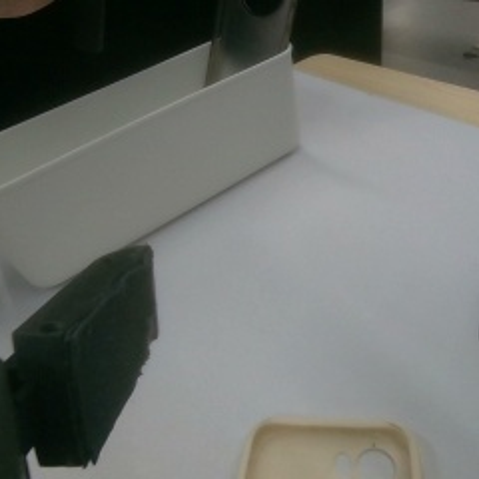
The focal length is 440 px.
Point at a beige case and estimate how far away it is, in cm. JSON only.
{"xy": [326, 454], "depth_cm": 20.9}
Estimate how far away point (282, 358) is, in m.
0.254
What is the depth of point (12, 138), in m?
0.348
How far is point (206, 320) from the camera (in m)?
0.286
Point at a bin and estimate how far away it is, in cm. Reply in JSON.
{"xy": [126, 170], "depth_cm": 31.8}
